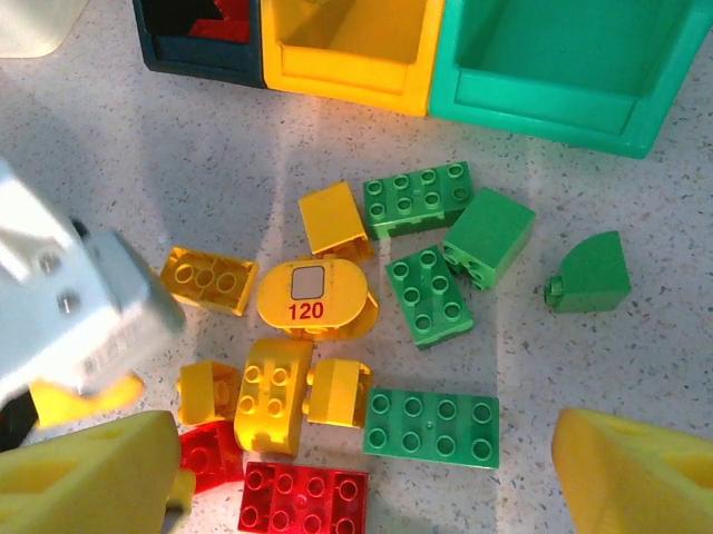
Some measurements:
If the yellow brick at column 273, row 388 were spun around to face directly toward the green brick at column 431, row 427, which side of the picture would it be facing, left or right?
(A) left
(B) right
(B)
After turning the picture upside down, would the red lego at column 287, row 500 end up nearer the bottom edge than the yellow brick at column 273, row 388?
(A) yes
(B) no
(B)
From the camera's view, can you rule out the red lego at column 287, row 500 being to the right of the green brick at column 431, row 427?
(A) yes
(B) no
(A)
